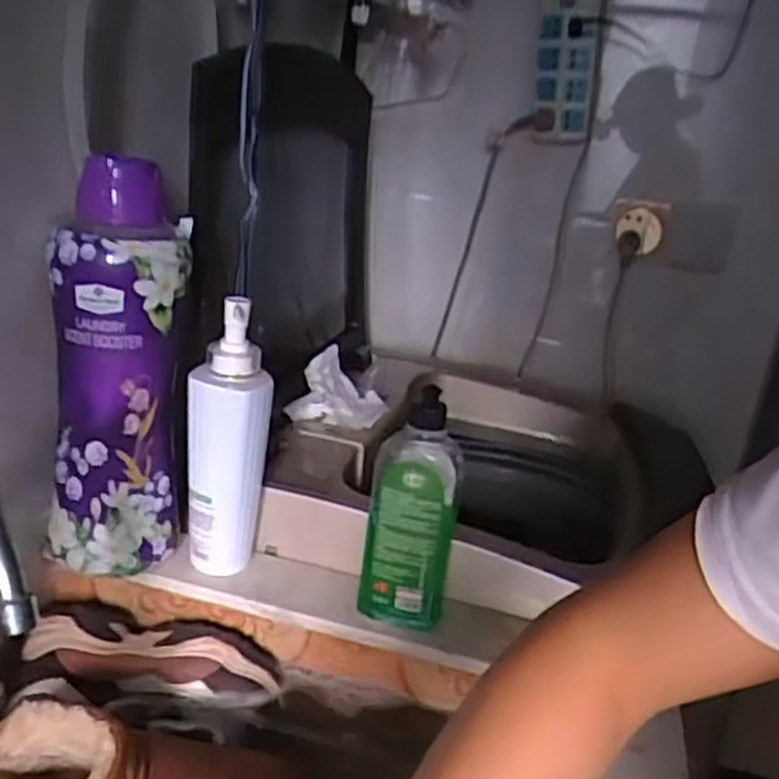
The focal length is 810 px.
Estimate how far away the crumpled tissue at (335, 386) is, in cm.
96.3
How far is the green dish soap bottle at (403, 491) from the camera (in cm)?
66.9
